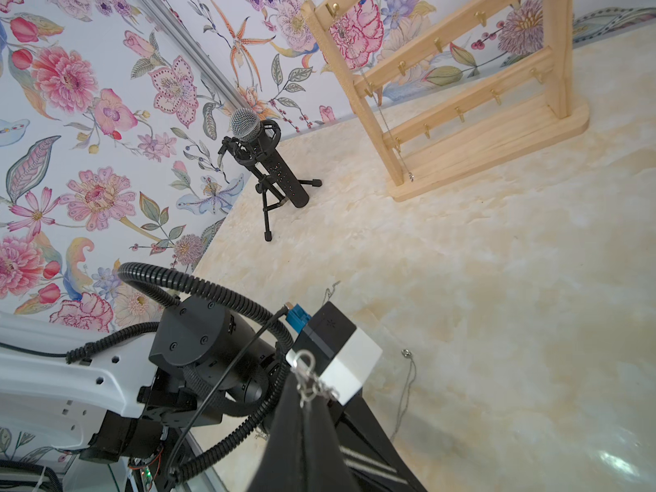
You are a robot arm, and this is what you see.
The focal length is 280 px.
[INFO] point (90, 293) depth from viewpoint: 633 mm.
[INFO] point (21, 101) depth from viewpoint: 508 mm.
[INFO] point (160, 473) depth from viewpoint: 436 mm.
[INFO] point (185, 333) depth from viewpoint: 204 mm.
